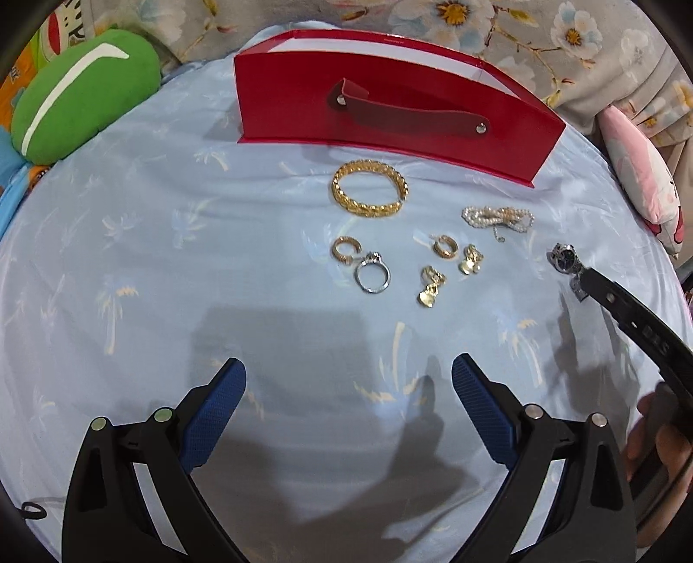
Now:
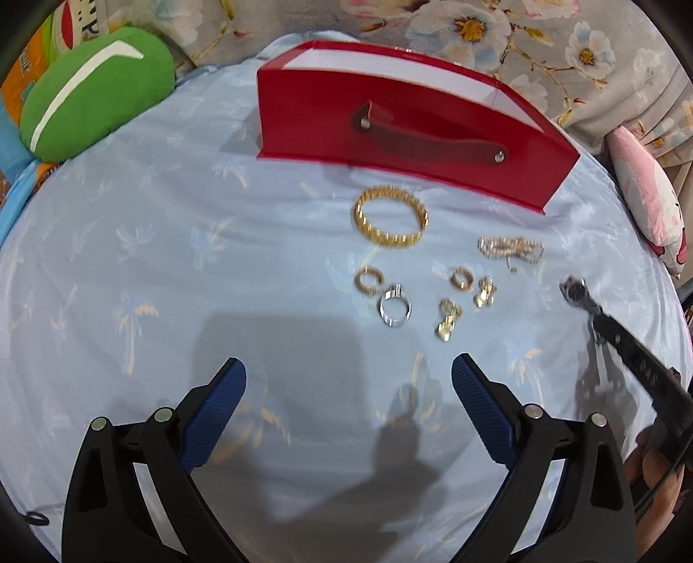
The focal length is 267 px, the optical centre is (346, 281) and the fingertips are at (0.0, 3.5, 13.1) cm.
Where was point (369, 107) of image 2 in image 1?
[343, 83]
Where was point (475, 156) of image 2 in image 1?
[457, 129]
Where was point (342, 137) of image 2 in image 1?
[321, 117]
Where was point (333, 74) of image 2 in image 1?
[308, 54]
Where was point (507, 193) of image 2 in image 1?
[493, 167]
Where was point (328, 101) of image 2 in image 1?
[304, 81]
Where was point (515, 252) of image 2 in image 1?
[502, 221]
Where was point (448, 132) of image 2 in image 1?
[427, 104]
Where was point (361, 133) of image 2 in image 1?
[339, 111]
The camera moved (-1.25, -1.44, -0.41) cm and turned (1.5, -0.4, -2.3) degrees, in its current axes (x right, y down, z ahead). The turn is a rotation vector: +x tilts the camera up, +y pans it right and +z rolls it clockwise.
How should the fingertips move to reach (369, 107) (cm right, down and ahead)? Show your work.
Same point in image 1: (343, 83)
Lens distortion: too large to triangulate
Depth ≈ 17.1 cm
Right of the camera ≈ 1.8 cm
Down from the camera ≈ -13.2 cm
From the fingertips = (right, down, depth) − fingertips = (1.8, -13.2, 17.1) − (0.0, 3.5, 13.1) = (1.8, -16.7, 4.0) cm
Between the fingers? no
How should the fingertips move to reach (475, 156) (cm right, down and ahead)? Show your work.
Same point in image 1: (457, 129)
Lens distortion: too large to triangulate
Depth ≈ 20.3 cm
Right of the camera ≈ 11.7 cm
Down from the camera ≈ -11.3 cm
From the fingertips = (right, down, depth) − fingertips = (11.7, -11.3, 20.3) − (0.0, 3.5, 13.1) = (11.7, -14.8, 7.2) cm
Between the fingers? no
